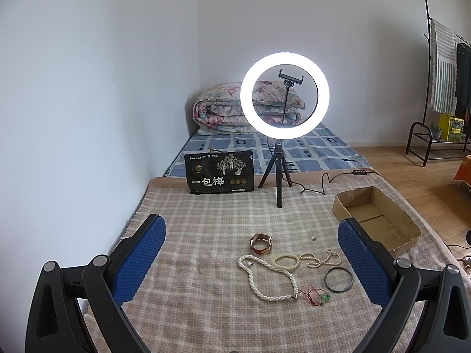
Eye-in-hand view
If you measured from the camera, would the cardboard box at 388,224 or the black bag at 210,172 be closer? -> cardboard box
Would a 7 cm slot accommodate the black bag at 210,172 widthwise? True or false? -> False.
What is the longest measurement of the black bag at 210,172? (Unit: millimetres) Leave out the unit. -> 234
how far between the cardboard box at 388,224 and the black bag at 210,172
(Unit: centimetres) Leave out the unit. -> 60.8
